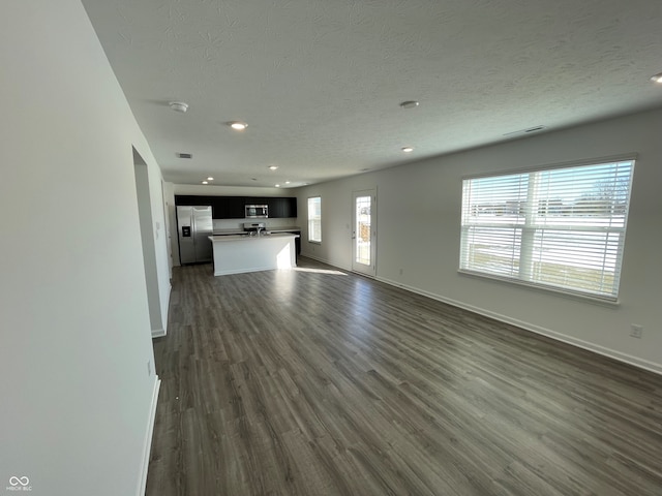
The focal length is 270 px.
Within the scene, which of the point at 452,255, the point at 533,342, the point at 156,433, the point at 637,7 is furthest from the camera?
the point at 452,255

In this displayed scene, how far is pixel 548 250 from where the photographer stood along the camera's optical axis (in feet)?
10.8

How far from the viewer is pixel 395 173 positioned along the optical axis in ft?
17.7

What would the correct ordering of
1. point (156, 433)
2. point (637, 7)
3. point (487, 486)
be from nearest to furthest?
point (637, 7) → point (487, 486) → point (156, 433)

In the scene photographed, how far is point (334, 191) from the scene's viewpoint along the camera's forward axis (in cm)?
737

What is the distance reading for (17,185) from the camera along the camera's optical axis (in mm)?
606

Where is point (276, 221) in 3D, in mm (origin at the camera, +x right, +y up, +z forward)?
(-1928, 936, 9711)

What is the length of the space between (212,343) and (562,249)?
13.8ft

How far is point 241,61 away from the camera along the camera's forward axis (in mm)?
1594

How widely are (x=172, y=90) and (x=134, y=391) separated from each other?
1984 mm

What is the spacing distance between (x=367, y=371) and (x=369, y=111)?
2.40 meters

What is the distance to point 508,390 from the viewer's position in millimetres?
2363

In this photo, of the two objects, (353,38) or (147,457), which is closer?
(353,38)

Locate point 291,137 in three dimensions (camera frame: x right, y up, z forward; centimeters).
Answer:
(-46, 127, 316)

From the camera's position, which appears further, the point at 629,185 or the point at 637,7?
the point at 629,185

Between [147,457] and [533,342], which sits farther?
[533,342]

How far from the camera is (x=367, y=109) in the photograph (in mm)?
2330

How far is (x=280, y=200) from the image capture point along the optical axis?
944cm

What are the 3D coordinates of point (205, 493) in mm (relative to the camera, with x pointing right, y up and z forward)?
(-696, -1360, 1515)

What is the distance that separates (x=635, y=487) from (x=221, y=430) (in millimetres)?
2535

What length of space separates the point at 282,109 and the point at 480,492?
2.92 m

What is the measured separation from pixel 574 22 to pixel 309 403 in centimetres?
285

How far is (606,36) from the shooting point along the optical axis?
1420mm
